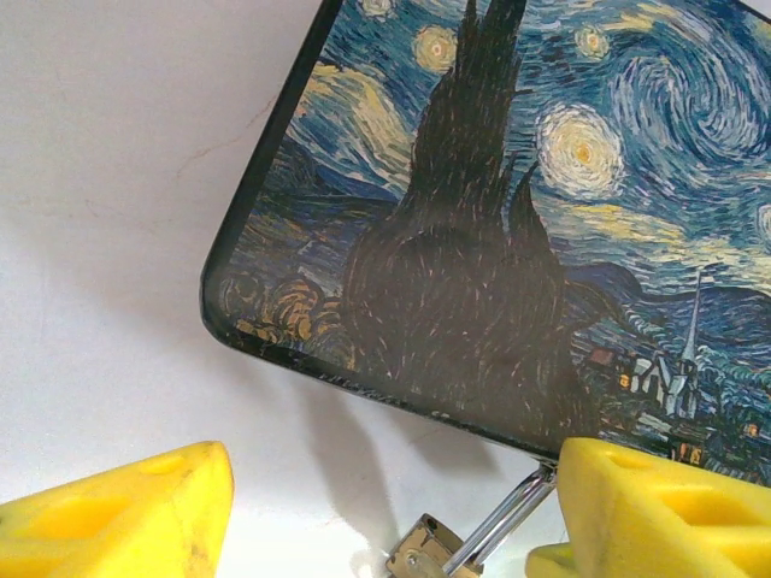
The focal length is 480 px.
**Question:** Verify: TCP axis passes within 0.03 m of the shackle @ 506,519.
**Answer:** no

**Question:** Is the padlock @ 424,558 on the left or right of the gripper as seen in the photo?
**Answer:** right

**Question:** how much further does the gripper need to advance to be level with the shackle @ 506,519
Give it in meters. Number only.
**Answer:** 0.039

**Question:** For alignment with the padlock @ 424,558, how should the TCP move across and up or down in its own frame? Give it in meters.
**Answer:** 0.013 right / 0.105 down

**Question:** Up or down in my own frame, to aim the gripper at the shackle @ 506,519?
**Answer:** down

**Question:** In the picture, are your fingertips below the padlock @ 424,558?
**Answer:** no

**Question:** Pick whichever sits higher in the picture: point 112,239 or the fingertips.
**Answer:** point 112,239

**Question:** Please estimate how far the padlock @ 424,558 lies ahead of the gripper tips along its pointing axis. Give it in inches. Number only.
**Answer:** 2.1

